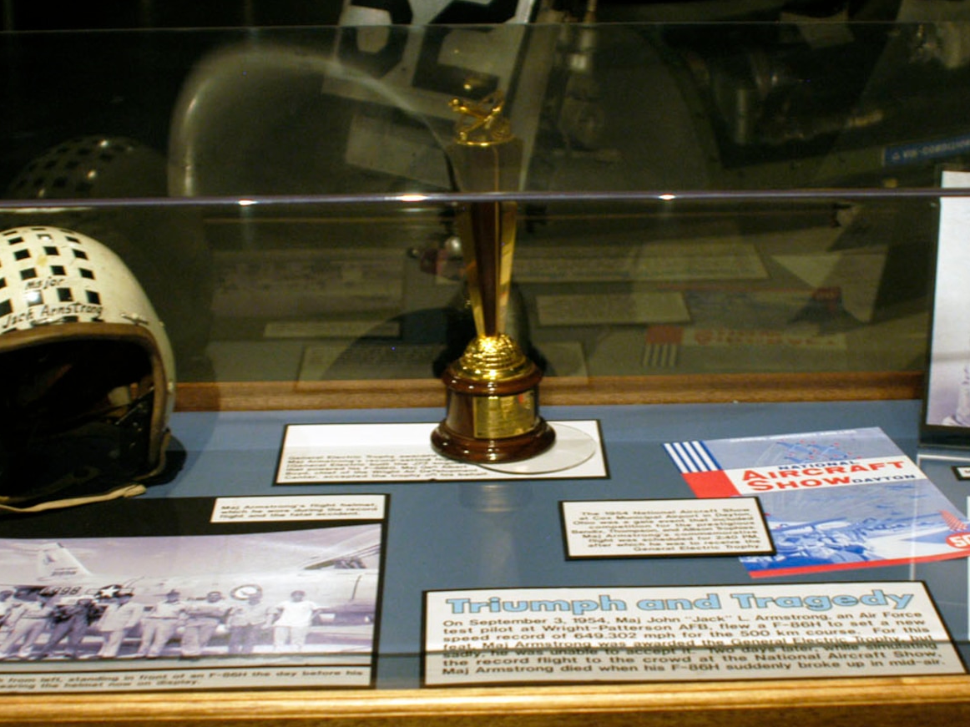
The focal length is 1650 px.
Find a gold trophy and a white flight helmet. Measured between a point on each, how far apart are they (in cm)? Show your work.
Gold trophy: pixel (487, 284), depth: about 164.9 cm
White flight helmet: pixel (41, 372), depth: about 164.2 cm
Gap in the image plane: about 45.1 cm
Depth gap = 164.9 - 164.2 = 0.7 cm
Total distance = sqrt(gap in the image plane^2 + depth gap^2) = sqrt(45.1^2 + 0.7^2) = 45.1 cm
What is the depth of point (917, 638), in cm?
136.1
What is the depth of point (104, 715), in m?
1.283
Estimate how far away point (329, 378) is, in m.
1.820
